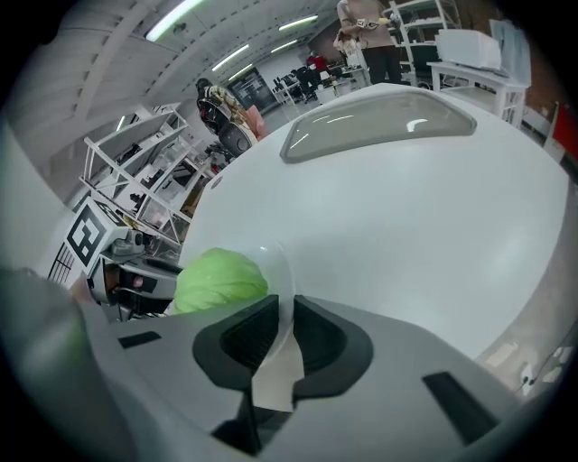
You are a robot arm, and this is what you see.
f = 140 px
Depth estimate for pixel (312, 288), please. ~11.8 cm
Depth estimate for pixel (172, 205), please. ~137.6 cm
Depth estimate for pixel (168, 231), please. ~168.1 cm
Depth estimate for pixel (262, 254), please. ~17.0 cm
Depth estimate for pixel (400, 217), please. ~10.7 cm
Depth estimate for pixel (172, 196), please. ~142.2 cm
